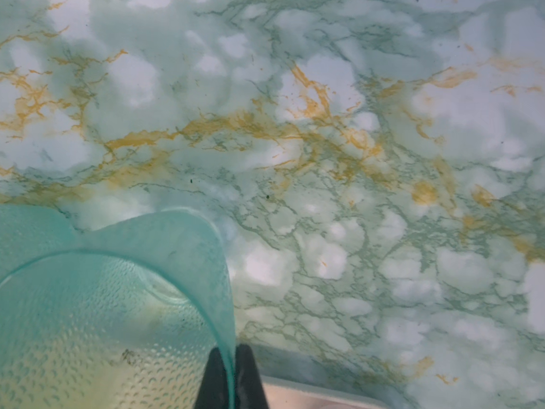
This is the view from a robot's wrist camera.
The spot at x=530, y=101 is at a depth of 8 inches.
Straight-line distance, the spot at x=43, y=84 to the spot at x=467, y=77: 10 inches.
The range from the camera to the spot at x=348, y=167 is 8 inches.
The z-distance from the camera to the spot at x=305, y=120 is 8 inches.
